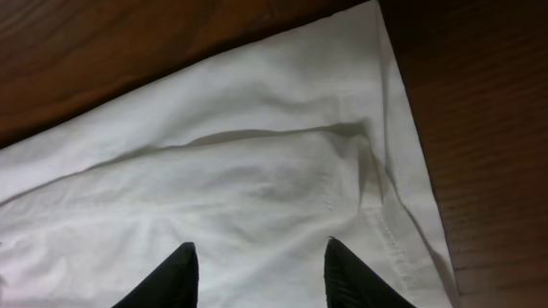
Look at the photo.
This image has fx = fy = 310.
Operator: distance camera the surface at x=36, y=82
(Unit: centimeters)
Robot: 22.0
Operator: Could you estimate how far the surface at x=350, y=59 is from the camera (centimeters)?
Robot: 15.2
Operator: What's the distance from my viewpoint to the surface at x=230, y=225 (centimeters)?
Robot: 20.6
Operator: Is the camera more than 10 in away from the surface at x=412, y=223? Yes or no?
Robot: no
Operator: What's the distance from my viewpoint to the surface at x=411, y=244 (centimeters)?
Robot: 16.8
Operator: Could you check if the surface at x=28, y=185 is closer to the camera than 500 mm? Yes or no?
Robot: yes
